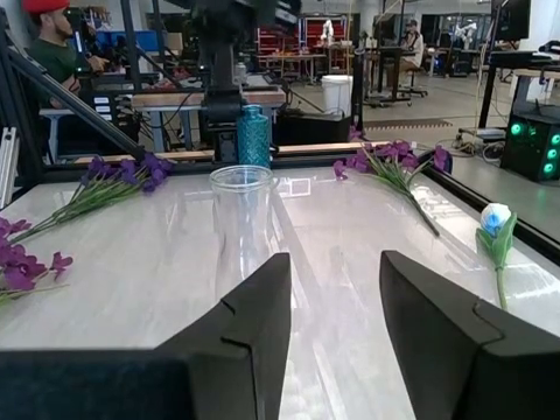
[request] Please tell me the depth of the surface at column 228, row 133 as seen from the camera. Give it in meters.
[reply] About 0.703 meters
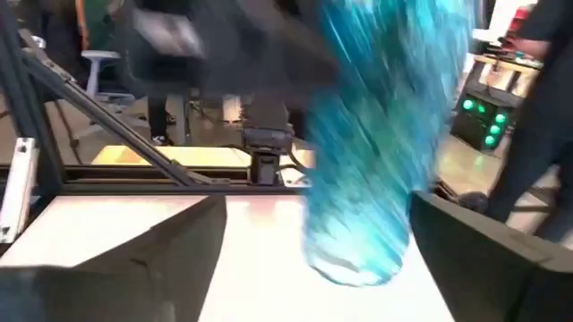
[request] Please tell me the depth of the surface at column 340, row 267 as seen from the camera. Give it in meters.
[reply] About 0.126 meters
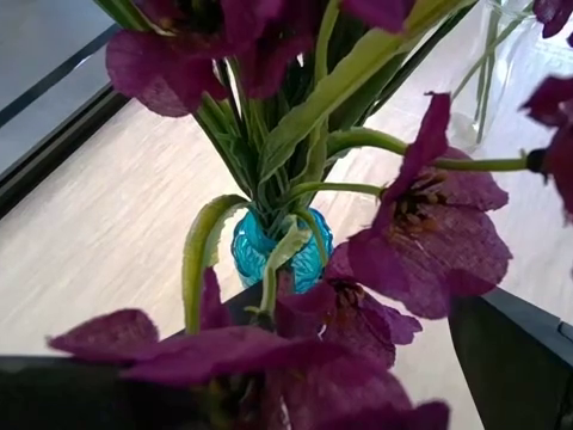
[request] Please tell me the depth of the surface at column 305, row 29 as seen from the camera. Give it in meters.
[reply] About 0.074 meters
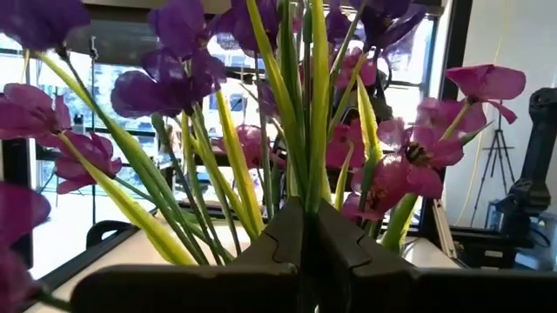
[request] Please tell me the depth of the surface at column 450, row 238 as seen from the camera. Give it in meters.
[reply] About 0.671 meters
